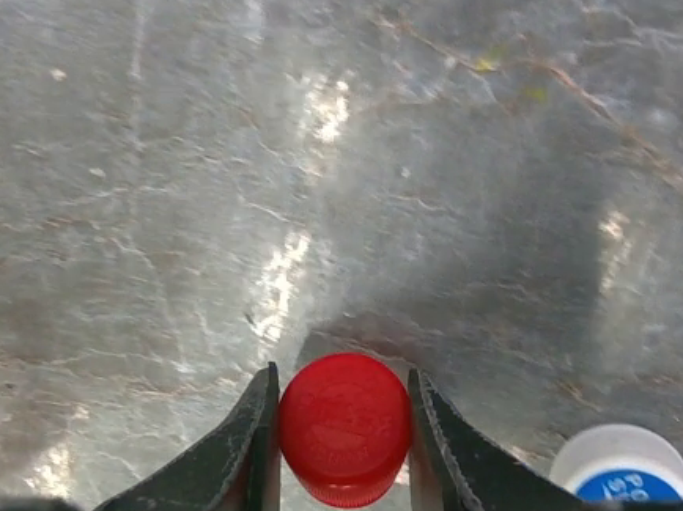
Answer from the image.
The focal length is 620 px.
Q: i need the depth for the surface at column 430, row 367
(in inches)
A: 5.8
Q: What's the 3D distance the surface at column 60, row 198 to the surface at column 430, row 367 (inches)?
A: 4.3
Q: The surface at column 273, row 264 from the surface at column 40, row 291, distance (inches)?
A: 2.9
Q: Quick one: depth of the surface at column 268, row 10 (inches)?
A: 5.6
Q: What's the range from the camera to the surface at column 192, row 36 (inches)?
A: 5.9
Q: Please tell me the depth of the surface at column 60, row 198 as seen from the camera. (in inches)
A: 6.7
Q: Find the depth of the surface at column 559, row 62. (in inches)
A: 5.0
